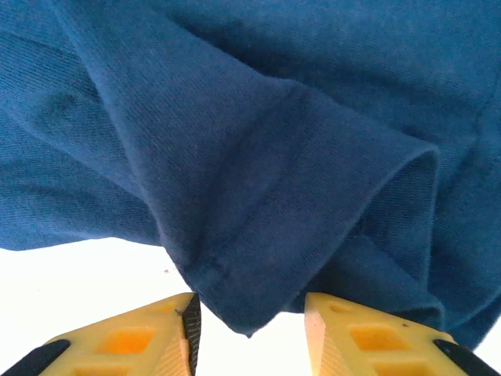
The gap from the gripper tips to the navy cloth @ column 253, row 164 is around 44 mm.
